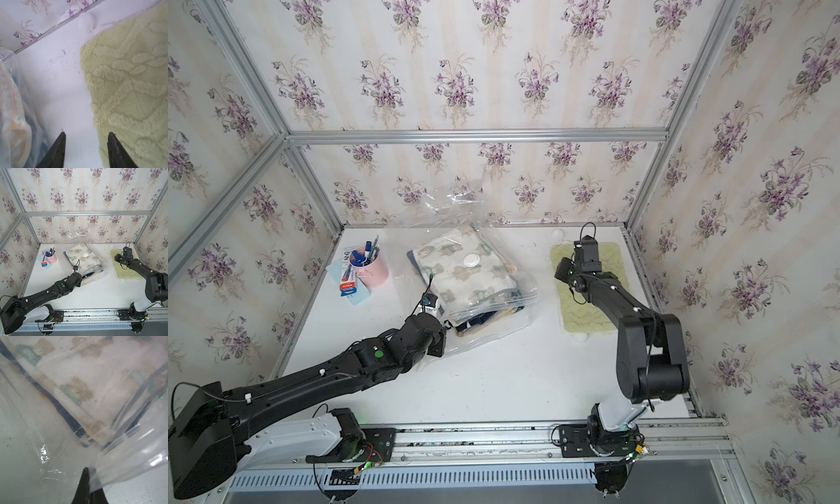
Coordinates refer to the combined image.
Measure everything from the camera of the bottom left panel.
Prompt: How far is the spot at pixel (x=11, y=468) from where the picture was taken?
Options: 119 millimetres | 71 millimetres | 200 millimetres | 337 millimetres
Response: 200 millimetres

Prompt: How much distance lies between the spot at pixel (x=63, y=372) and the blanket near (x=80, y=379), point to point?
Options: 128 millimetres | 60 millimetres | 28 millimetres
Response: 28 millimetres

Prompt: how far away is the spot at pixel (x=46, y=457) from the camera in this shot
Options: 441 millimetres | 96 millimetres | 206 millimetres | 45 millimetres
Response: 206 millimetres

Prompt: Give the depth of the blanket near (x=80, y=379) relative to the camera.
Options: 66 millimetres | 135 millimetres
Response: 135 millimetres

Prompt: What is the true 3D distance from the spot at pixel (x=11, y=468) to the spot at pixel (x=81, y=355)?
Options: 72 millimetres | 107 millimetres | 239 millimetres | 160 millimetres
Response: 239 millimetres

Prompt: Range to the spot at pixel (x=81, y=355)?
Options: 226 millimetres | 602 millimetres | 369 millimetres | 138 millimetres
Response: 138 millimetres

